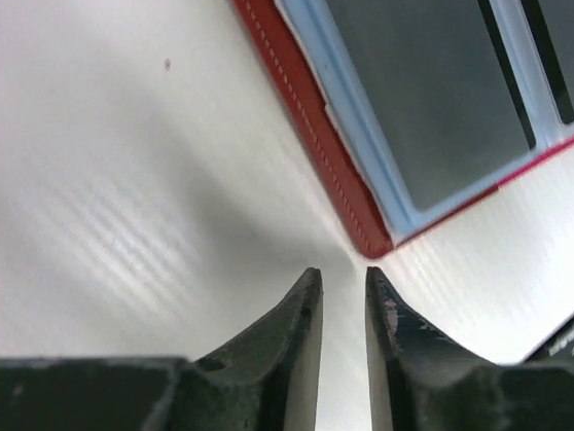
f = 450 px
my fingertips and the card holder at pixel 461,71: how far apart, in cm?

8.1 centimetres.

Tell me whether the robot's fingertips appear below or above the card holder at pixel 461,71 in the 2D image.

Below.

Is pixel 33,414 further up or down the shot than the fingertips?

Down.

